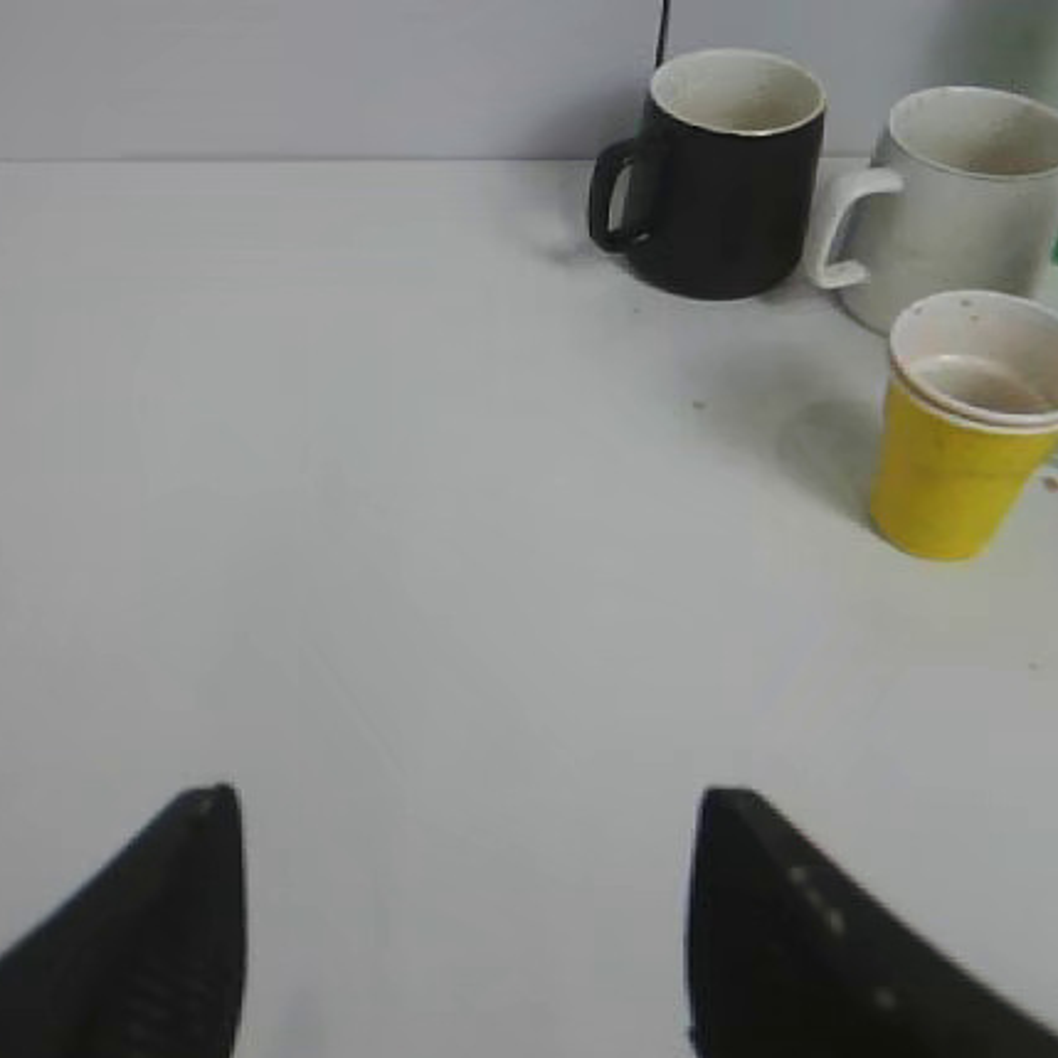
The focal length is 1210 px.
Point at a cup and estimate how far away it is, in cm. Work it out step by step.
Location: (955, 208)
Edge pixels: (842, 178), (1053, 248)
Size in pixels = √((1053 − 842)² + (248 − 178)²) = 222 px
Actual size ≈ 9.7 cm
Distance = focal length × actual size ÷ size in pixels = 1210 × 9.7 ÷ 222 = 52.9 cm
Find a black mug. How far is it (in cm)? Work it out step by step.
Location: (723, 154)
Edge pixels: (681, 294), (730, 50)
Size in pixels = √((730 − 681)² + (294 − 50)²) = 249 px
Actual size ≈ 11.6 cm
Distance = focal length × actual size ÷ size in pixels = 1210 × 11.6 ÷ 249 = 56.4 cm
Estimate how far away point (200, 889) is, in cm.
10.3
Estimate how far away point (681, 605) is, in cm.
45.6
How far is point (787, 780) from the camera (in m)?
0.40
